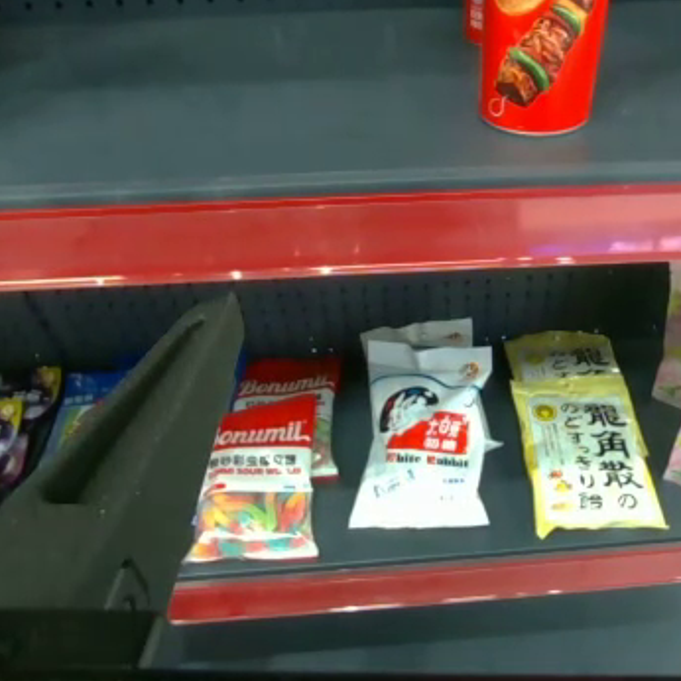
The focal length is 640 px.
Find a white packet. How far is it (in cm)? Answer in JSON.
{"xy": [424, 469], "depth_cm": 69.2}
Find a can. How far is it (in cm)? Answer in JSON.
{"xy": [542, 16], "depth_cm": 32.0}
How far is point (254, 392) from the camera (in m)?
0.762
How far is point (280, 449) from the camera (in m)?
0.694
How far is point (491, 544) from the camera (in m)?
0.666
